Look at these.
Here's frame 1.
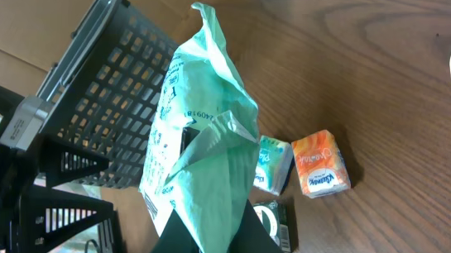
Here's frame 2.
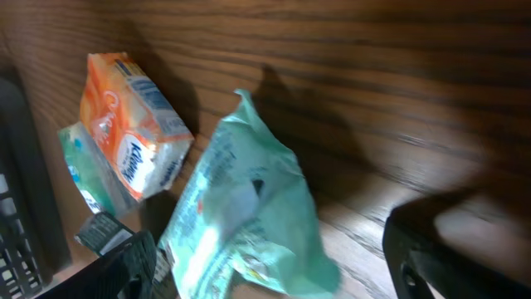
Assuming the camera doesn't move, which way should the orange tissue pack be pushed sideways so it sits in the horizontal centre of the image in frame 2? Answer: right
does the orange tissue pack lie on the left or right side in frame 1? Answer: right
